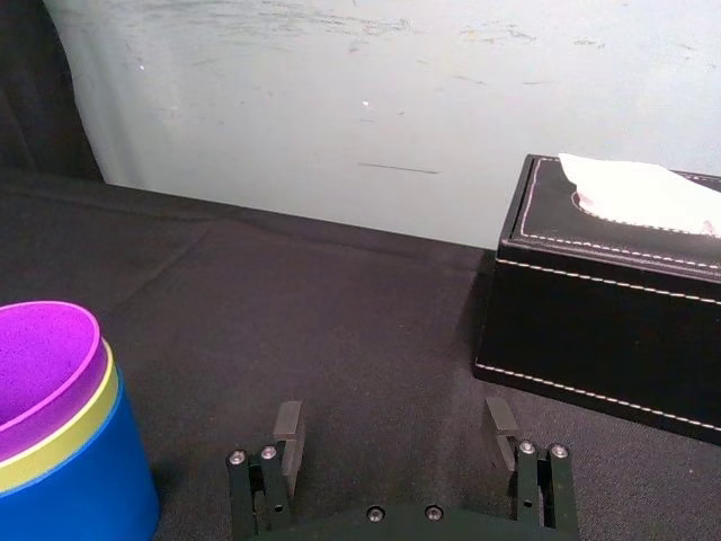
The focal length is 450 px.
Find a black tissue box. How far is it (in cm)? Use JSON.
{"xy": [602, 321], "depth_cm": 21.1}
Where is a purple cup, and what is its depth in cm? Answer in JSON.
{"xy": [53, 361], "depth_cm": 17.3}
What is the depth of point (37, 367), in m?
0.17
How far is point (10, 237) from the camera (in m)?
0.41
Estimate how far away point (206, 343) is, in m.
0.29
